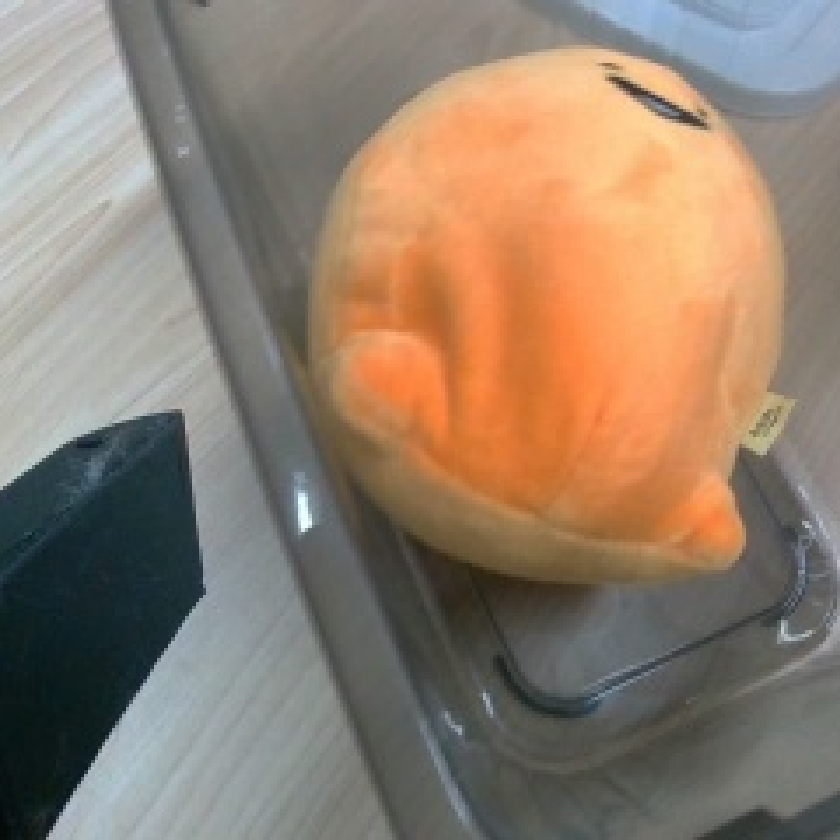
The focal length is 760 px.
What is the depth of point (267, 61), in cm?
32.1
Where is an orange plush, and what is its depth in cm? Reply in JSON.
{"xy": [551, 278], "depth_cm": 15.6}
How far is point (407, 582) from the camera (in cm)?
23.8
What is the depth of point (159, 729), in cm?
22.0
